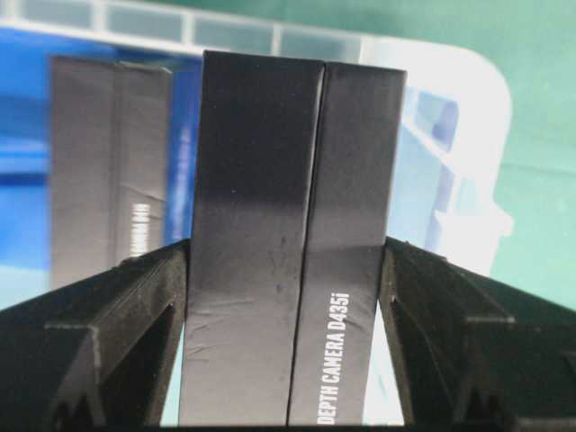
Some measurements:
sensor-to-point (412, 76) distance: 8 inches
camera-to-point (129, 43) distance: 8 inches
camera range to point (355, 112): 5 inches
nearest to cam (point (303, 18)|point (517, 416)): point (517, 416)
range to point (510, 382): 3 inches
camera depth of point (31, 16): 8 inches
est. distance point (510, 382) to point (412, 76): 6 inches
point (355, 112)–point (31, 16) distance: 5 inches
